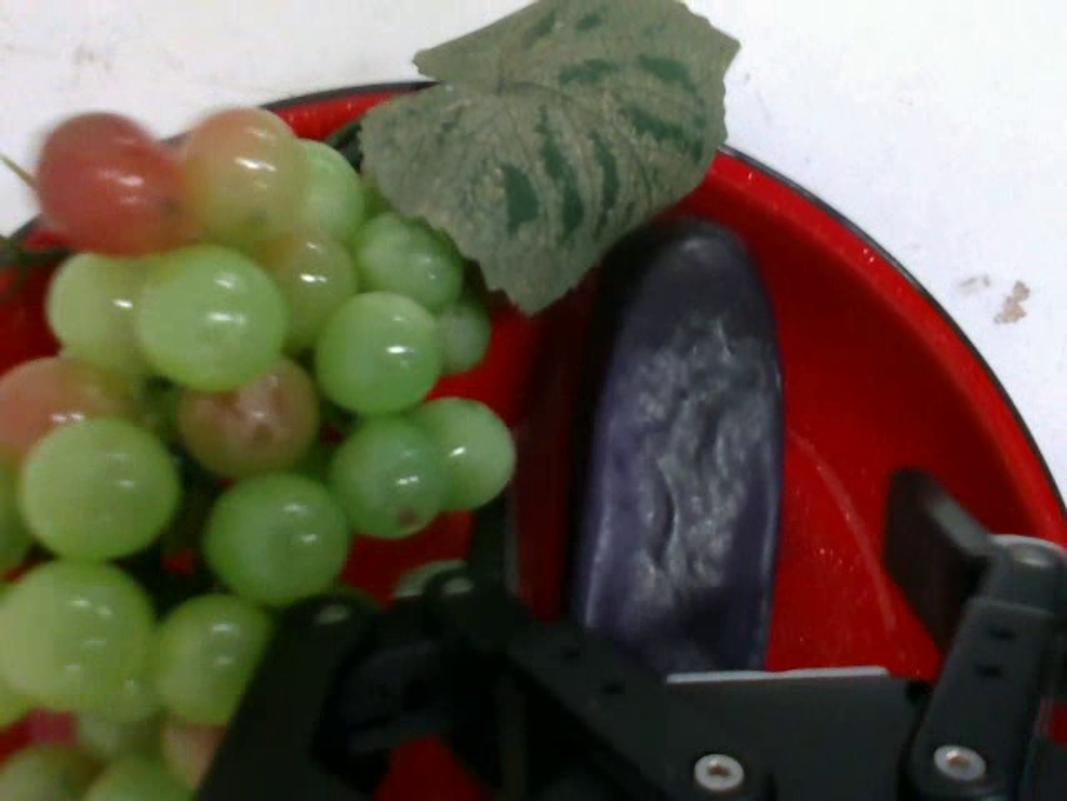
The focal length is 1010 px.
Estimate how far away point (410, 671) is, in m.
0.137
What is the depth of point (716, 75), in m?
0.199
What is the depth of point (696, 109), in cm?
19.4
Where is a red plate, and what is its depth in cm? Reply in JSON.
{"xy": [891, 391], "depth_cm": 22.7}
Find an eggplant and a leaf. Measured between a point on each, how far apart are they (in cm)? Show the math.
Eggplant: pixel (679, 508), depth ≈ 18.6 cm
Leaf: pixel (572, 120), depth ≈ 18.6 cm
Difference across the image ≈ 7.4 cm
Depth difference = 18.6 − 18.6 = 0.0 cm
Total distance = √(difference across the image² + depth difference²) = √(7.4² + 0.0²) = 7.4 cm
